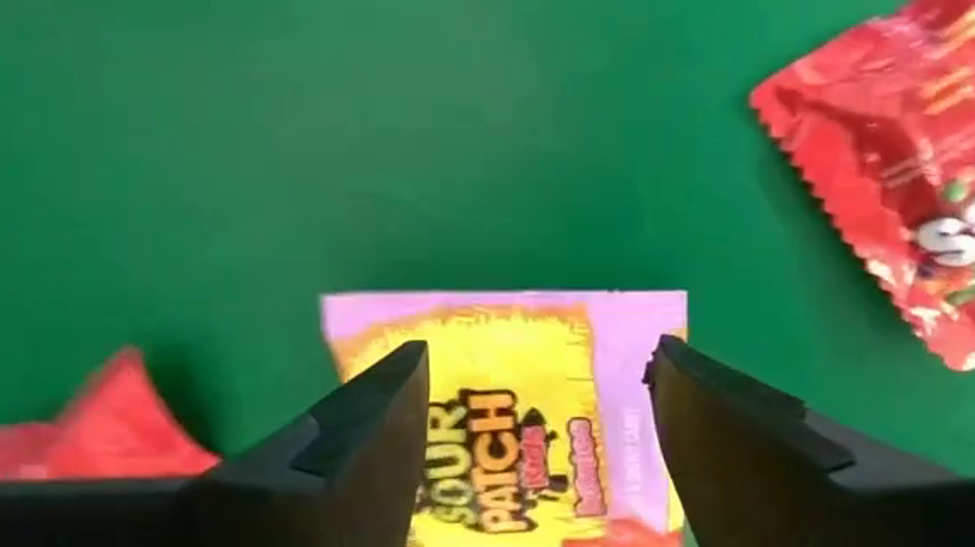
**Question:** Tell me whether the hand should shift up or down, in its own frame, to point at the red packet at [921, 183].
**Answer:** up

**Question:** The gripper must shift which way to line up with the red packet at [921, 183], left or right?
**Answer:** right

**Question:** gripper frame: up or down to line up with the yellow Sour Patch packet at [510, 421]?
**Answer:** down

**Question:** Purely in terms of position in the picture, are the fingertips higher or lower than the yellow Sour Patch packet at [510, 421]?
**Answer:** higher

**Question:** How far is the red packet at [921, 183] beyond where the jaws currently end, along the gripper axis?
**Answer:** 1.8 cm

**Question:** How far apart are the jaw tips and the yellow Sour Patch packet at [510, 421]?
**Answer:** 2.5 cm

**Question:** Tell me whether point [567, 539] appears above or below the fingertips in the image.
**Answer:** below

